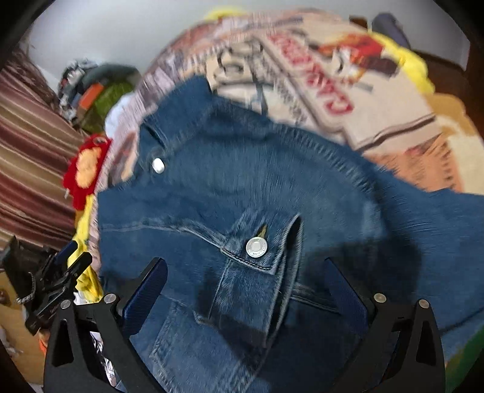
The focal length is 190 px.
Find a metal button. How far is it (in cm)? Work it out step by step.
Location: (256, 247)
Opposite edges: (246, 252), (266, 242)
Span in the image = √((266 − 246)² + (252 − 242)²) = 22 px
True span ≈ 1.9 cm
Depth = focal length × true span ÷ span in the image = 190 × 1.9 ÷ 22 = 16.4 cm
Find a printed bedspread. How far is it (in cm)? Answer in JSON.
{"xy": [347, 84], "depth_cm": 17.9}
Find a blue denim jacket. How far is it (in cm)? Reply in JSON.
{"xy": [242, 187], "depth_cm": 18.3}
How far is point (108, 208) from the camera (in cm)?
32.0
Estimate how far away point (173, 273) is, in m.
0.191
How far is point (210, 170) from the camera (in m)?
0.201
